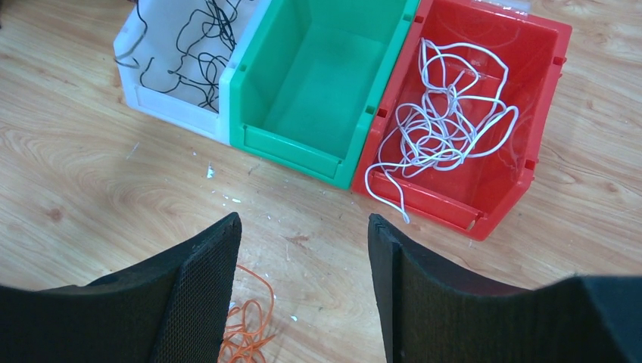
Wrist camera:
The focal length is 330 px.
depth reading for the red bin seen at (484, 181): 29.0 centimeters
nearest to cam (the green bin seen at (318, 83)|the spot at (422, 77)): the spot at (422, 77)
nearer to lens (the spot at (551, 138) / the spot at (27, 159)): the spot at (551, 138)
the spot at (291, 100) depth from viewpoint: 34.4 centimeters
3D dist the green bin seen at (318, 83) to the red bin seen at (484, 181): 19.0 centimeters
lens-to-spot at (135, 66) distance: 30.9 centimeters
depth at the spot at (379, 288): 11.7 centimeters
